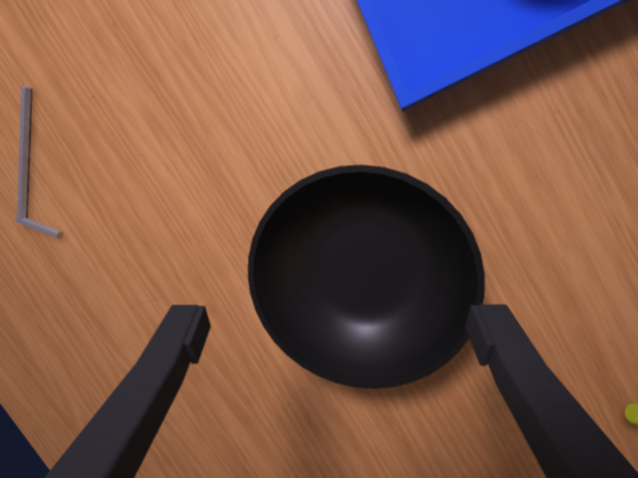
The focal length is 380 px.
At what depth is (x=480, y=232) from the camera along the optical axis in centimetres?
18.4

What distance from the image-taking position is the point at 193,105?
0.662ft

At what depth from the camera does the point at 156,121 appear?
209mm

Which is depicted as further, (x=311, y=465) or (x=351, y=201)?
(x=311, y=465)

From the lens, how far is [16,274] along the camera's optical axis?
0.262m

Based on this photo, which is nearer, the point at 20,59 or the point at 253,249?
the point at 253,249

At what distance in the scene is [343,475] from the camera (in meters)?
0.240

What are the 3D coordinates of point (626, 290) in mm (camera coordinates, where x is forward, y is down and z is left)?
(175, 24, -144)

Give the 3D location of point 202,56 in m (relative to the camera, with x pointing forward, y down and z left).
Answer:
(0.194, -0.095, 0.060)

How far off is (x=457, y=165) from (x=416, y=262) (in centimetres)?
5.1

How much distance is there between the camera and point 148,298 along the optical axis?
24.1 centimetres

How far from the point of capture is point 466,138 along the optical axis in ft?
0.575

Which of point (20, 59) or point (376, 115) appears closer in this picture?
point (376, 115)

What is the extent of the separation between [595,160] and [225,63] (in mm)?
181

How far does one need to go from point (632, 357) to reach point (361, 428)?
5.76 inches

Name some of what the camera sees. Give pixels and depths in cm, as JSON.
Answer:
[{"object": "bowl", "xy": [365, 276], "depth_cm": 19.9}, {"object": "hex key", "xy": [26, 166], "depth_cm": 23.4}]

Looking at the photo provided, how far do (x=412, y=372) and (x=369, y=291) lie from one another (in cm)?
4.6

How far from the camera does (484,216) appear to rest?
0.182 m
